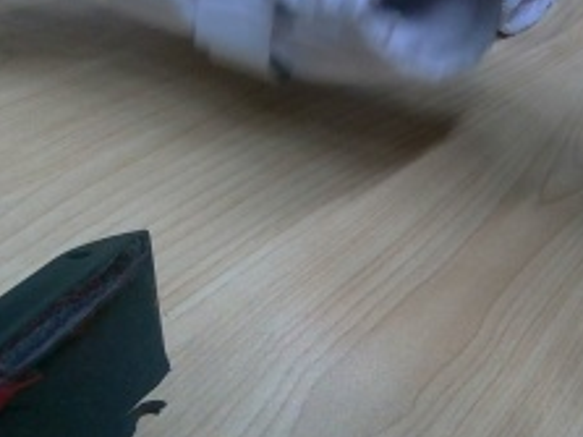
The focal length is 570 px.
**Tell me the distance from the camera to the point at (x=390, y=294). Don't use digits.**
sixteen centimetres

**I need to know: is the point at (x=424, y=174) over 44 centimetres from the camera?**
no

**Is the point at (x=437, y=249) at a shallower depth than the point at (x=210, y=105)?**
yes

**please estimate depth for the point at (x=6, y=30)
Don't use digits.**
twenty-nine centimetres

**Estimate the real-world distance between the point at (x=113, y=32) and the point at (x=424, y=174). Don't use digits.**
seventeen centimetres

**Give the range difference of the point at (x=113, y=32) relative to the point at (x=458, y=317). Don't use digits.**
fourteen centimetres

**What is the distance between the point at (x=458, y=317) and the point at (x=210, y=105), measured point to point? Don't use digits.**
fourteen centimetres

